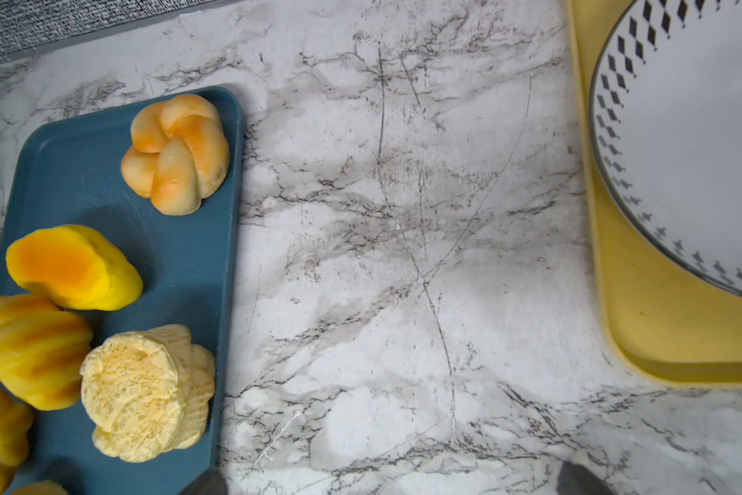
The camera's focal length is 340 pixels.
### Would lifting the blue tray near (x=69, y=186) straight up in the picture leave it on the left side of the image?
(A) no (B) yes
B

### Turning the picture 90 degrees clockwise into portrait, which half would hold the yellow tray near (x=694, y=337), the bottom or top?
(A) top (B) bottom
B

